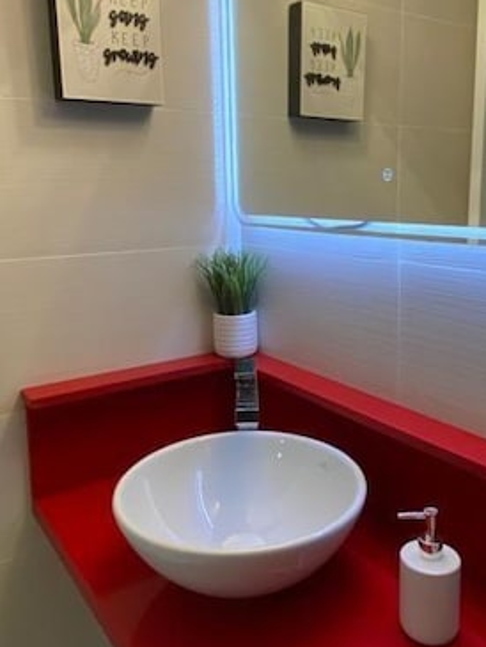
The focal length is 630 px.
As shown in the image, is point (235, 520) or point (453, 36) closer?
point (453, 36)

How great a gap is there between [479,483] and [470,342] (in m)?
0.23

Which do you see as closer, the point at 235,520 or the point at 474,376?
the point at 474,376

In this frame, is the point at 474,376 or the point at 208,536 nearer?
the point at 474,376

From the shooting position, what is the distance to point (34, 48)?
1.22m

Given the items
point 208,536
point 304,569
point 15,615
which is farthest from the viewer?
point 15,615

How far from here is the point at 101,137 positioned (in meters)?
1.32

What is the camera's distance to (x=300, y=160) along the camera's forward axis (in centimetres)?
136

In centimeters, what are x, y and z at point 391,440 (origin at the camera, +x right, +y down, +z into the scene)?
(28, 21, 117)

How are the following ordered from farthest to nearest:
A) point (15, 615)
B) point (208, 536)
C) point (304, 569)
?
point (15, 615), point (208, 536), point (304, 569)

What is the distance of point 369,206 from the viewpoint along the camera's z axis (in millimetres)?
1209

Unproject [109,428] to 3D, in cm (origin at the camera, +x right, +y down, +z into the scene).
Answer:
(-29, 22, 143)

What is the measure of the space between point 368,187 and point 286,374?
44 cm

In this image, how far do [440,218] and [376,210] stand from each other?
6.5 inches

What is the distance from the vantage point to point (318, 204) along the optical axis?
52.0 inches

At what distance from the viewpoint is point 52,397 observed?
4.29 ft

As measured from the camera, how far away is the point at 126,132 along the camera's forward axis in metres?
1.34

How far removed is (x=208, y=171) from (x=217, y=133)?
0.09 metres

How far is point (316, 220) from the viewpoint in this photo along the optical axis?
4.32 feet

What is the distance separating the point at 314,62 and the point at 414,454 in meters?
0.83

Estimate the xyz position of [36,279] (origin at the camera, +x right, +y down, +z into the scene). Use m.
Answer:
(-0.42, -0.10, 1.31)

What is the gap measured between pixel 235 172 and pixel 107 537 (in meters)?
0.84

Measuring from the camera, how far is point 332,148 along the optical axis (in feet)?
4.29
